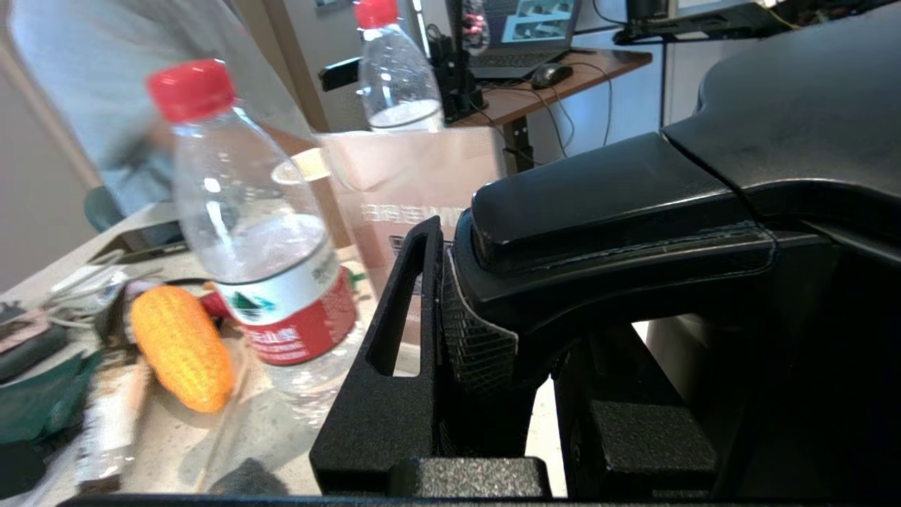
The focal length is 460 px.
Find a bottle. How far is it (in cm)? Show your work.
Position in the image: (255, 231)
Opposite edges: (205, 268), (315, 202)
Apparent size = sqrt((315 - 205)**2 + (268 - 202)**2) = 128 px
True size ~ 6.0 cm
Distance from the camera = focal length * true size / apparent size = 460 * 6.0 / 128 = 21.6 cm
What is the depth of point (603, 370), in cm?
8.4
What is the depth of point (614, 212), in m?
0.072
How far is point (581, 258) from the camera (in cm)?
7.4
